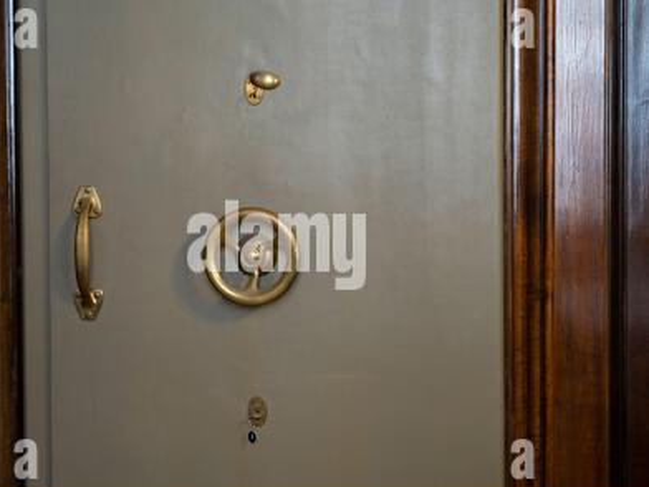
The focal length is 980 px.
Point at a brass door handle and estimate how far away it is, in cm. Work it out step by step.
Pixel: (83, 252)
Opposite edges: (85, 186), (86, 318)
Size in pixels = √((86 − 85)² + (318 − 186)²) = 132 px
Physical size ≈ 23.8 cm
Depth = focal length × physical size ÷ size in pixels = 980 × 23.8 ÷ 132 = 176.7 cm
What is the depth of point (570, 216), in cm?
173.4
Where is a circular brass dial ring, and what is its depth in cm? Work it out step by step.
Pixel: (252, 259)
Opposite edges: (237, 212), (267, 303)
Size in pixels = √((267 − 237)² + (303 − 212)²) = 96 px
Physical size ≈ 17.2 cm
Depth = focal length × physical size ÷ size in pixels = 980 × 17.2 ÷ 96 = 175.6 cm
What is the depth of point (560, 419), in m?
1.744
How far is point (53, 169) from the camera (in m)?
1.769
